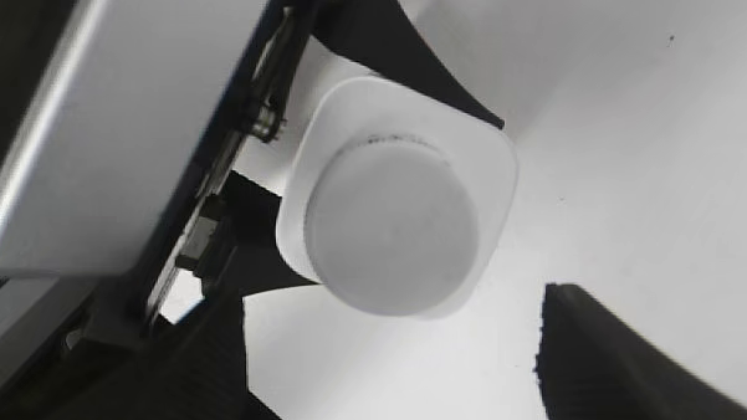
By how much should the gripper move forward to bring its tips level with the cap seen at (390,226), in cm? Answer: Roughly 2.6 cm
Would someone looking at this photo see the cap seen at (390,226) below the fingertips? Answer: No
